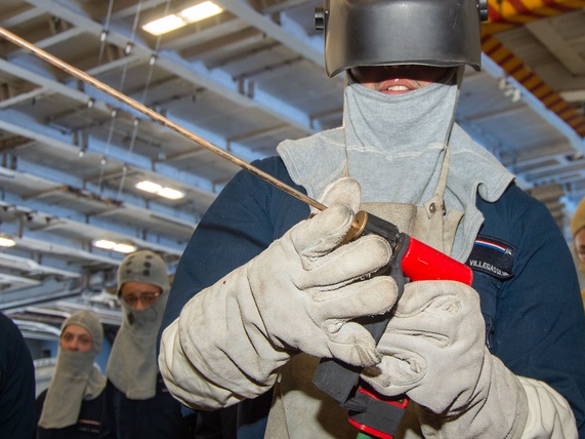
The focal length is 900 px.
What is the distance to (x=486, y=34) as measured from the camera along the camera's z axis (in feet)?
23.9

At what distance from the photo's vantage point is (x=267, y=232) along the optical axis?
1.96 m

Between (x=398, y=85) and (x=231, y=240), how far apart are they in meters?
0.53

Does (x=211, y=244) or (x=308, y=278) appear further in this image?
(x=211, y=244)

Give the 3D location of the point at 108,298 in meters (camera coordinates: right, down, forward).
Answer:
(-4.47, 1.93, 21.67)

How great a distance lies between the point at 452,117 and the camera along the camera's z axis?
2.00 m

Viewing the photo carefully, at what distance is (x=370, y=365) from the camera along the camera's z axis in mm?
1432

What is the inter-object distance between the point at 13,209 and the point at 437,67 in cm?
1425

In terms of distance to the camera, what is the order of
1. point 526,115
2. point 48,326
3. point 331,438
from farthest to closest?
point 48,326
point 526,115
point 331,438

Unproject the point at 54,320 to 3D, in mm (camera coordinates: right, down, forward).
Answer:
(-6288, 2671, 23581)

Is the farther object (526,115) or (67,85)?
(526,115)

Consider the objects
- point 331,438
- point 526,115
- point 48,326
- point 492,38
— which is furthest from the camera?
point 48,326

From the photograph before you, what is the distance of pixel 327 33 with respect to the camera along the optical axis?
216cm

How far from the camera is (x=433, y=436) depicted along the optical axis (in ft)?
5.47

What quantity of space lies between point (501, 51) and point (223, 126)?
579 cm

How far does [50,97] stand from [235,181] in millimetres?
10582

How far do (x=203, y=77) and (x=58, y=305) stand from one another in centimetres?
1260

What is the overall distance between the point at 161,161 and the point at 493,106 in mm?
5270

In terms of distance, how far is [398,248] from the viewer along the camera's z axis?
4.93ft

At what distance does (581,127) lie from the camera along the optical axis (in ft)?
33.1

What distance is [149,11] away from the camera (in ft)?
32.0

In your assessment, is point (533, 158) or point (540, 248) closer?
point (540, 248)

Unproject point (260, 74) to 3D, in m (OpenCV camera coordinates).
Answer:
(-0.42, -1.91, 11.75)
